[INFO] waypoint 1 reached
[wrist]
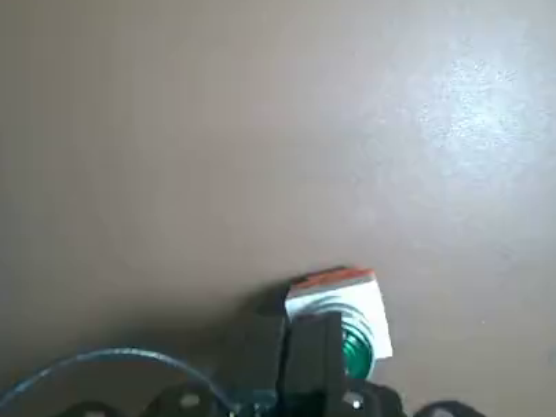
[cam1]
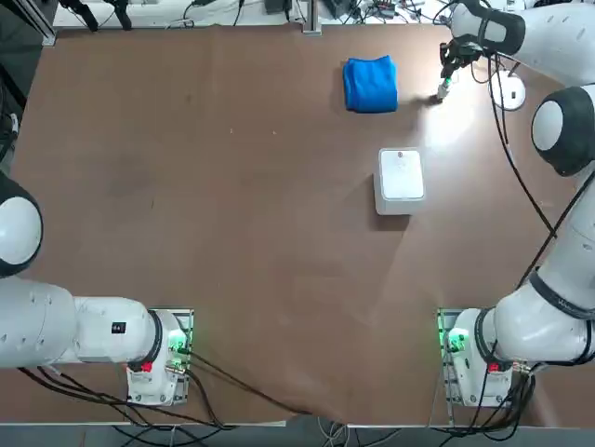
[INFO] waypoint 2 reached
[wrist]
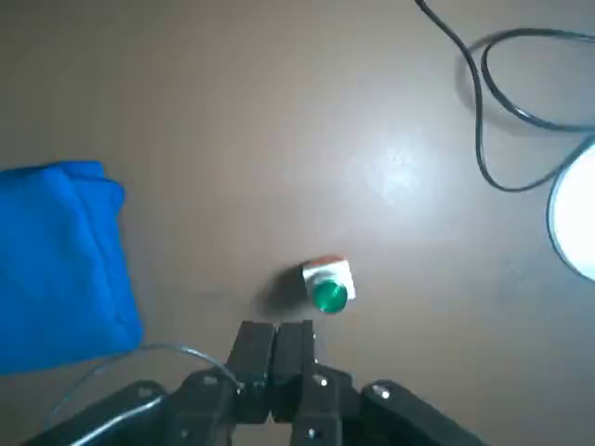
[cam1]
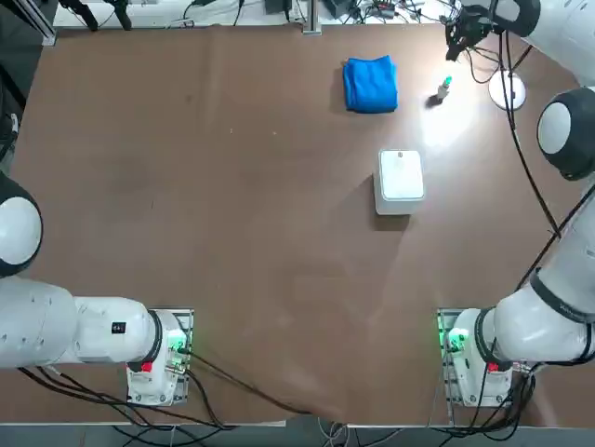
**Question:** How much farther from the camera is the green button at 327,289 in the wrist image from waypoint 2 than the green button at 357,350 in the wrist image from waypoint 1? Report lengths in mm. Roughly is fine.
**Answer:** 61 millimetres

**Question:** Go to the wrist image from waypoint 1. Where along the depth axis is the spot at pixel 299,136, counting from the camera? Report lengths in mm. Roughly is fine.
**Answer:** Roughly 242 millimetres

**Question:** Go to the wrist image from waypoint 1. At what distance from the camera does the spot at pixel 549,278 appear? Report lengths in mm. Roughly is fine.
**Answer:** Roughly 239 millimetres

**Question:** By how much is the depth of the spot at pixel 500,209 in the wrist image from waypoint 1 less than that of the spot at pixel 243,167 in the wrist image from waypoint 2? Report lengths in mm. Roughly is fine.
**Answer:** 82 millimetres

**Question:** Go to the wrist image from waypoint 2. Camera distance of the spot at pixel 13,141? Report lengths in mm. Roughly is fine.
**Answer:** Roughly 322 millimetres

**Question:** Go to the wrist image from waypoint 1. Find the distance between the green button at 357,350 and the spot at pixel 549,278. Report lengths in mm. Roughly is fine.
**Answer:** Roughly 111 millimetres

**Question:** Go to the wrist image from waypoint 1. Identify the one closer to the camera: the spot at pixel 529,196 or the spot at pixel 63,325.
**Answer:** The spot at pixel 529,196

